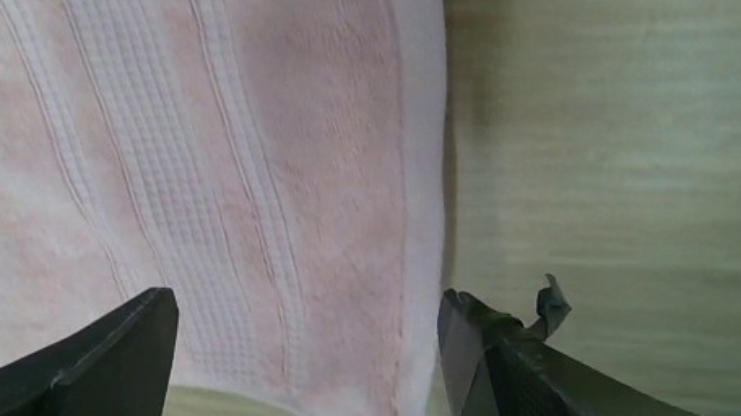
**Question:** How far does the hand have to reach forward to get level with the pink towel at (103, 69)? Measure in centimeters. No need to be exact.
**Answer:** 9 centimeters

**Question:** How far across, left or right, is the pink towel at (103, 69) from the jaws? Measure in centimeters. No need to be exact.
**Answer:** left: 7 centimeters

